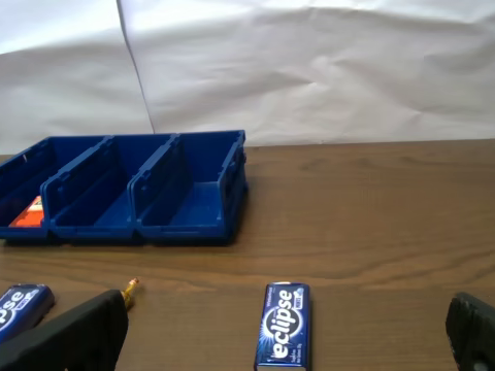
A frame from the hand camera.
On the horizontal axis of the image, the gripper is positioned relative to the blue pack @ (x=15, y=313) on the right.
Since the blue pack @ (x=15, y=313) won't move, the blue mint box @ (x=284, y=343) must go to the left in the image to meet it.
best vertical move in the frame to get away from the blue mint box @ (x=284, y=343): up
